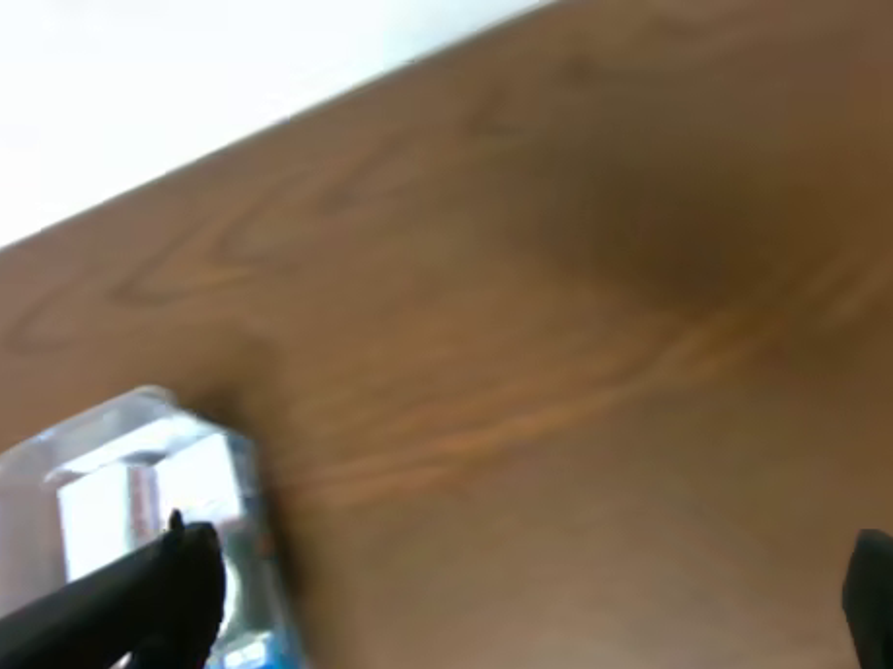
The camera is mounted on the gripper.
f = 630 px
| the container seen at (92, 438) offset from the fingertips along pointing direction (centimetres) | 26.3 |
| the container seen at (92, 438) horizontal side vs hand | left |
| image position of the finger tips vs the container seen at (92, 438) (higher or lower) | lower |
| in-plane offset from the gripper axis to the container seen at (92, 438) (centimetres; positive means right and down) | (-28.1, 14.6) |
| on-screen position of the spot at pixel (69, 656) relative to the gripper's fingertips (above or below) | below |
